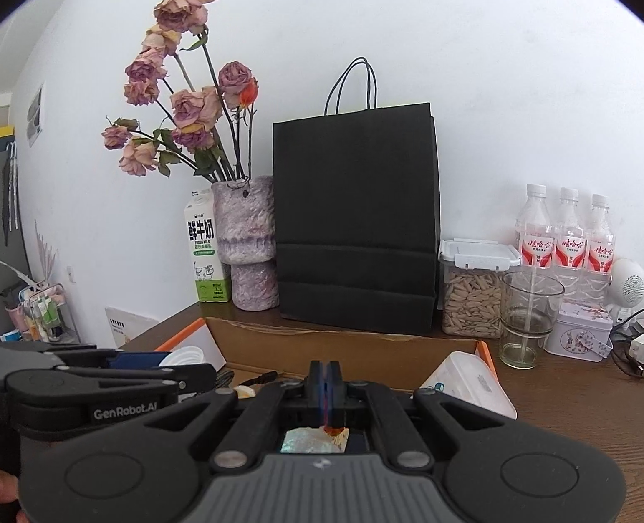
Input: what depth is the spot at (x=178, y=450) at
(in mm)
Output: 51 millimeters
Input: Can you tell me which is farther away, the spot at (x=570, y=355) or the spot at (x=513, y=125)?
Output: The spot at (x=513, y=125)
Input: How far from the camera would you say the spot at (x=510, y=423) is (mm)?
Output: 59 millimeters
